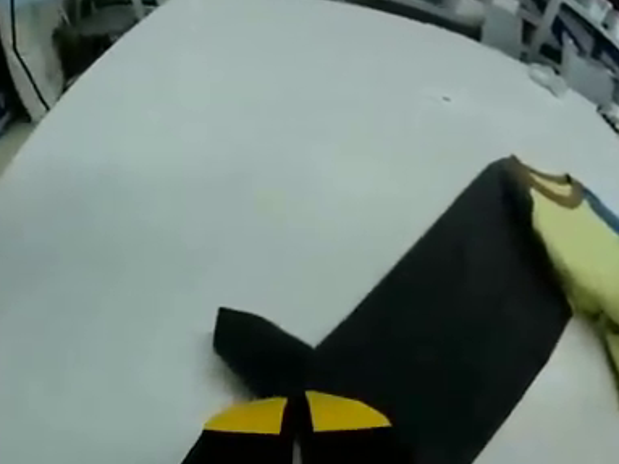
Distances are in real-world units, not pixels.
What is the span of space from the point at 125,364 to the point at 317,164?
8.04 inches

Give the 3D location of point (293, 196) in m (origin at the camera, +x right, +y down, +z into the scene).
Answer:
(-0.012, -0.026, 0.246)

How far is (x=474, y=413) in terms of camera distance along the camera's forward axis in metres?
0.152

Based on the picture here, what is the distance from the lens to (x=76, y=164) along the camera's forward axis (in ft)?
0.743

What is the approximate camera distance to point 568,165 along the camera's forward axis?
0.426m

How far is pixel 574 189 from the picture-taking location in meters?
0.356

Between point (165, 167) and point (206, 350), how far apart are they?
0.146 meters

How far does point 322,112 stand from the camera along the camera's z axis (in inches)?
13.21

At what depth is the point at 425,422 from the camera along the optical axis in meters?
0.144

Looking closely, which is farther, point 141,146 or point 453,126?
point 453,126

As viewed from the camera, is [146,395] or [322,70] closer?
[146,395]

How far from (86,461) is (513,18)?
2678 mm

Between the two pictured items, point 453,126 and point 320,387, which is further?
point 453,126

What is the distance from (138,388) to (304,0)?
899 mm

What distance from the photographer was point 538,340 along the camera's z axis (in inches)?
7.61

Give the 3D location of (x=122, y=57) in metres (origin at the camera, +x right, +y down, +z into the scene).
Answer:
(-0.249, -0.236, 0.367)

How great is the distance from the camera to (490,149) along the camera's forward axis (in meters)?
0.370
